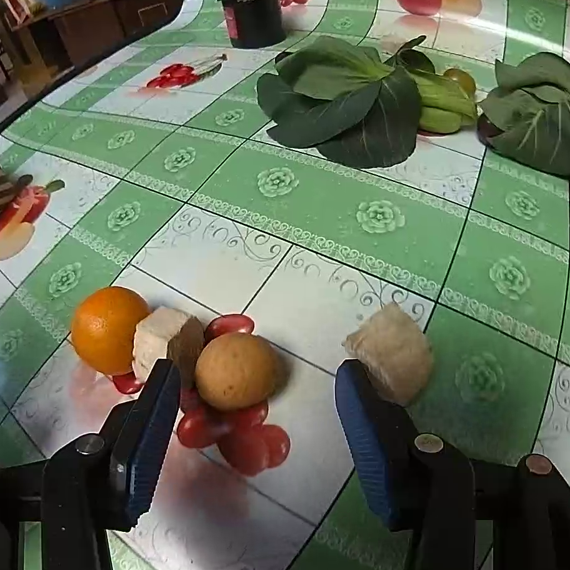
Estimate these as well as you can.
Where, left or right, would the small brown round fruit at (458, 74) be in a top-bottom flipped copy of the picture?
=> right
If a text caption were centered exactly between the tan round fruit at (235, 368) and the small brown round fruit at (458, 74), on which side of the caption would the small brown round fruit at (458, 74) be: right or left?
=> right
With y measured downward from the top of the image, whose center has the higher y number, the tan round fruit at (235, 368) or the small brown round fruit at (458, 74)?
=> the tan round fruit
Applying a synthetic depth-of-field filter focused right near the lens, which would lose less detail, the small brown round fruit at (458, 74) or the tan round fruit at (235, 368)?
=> the tan round fruit
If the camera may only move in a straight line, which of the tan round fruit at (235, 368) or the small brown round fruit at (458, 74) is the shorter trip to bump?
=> the tan round fruit
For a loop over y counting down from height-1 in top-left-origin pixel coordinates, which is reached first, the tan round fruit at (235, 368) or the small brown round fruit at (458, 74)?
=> the tan round fruit
